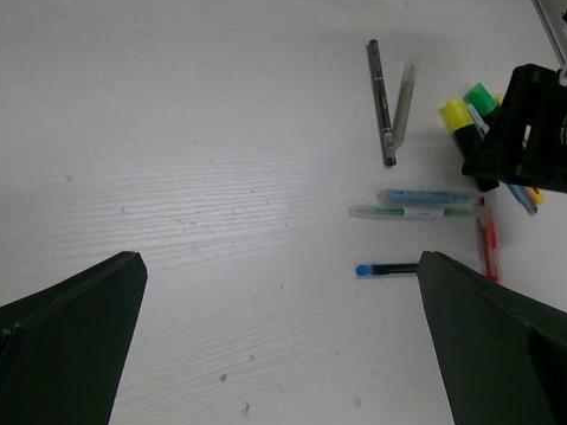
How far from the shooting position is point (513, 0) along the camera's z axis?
2.091 feet

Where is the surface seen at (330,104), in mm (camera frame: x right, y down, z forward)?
(45, -102, 436)

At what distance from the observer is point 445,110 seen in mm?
496

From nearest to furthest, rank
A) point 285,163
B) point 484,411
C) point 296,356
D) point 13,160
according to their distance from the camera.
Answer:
point 484,411
point 13,160
point 296,356
point 285,163

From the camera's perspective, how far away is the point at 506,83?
0.564m

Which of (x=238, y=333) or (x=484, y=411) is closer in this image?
(x=484, y=411)

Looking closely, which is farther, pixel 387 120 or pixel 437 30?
pixel 437 30

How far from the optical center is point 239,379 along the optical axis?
32.3 centimetres

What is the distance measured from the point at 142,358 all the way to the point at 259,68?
0.261 m

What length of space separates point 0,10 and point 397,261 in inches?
14.45

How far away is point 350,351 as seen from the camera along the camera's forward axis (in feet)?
1.193

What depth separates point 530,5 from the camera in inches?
25.75

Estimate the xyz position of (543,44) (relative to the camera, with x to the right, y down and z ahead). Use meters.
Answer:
(0.366, -0.236, 0.632)

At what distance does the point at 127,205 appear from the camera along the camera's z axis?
330 millimetres

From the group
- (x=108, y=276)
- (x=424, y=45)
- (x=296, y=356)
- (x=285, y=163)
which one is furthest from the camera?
(x=424, y=45)

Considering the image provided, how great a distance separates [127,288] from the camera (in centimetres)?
13.8

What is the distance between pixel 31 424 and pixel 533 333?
0.311ft

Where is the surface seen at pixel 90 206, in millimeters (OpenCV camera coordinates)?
(-132, -4, 320)

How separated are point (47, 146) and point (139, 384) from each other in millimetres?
172

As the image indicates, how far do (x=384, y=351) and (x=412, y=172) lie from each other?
176 millimetres

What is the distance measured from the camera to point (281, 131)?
40.3cm

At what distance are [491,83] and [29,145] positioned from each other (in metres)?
0.499

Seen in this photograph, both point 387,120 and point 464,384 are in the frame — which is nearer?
point 464,384
